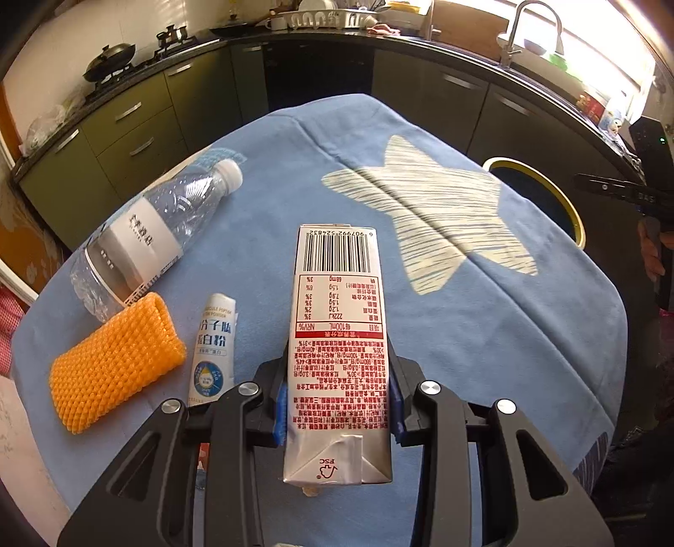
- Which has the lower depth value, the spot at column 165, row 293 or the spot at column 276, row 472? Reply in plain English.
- The spot at column 276, row 472 is the nearer one.
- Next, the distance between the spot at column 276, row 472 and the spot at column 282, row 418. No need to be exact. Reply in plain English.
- Best guess: 3 inches.
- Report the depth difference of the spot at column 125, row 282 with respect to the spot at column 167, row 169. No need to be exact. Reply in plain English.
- Approximately -38 inches.
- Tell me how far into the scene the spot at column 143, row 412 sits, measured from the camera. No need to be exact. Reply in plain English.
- Around 5 inches.
